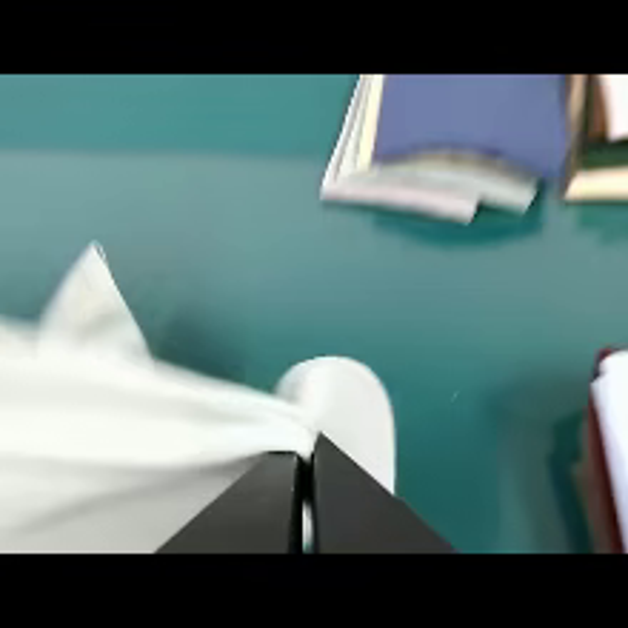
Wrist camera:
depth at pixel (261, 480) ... 13.2cm
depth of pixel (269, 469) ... 13.9cm
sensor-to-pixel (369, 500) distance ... 12.2cm
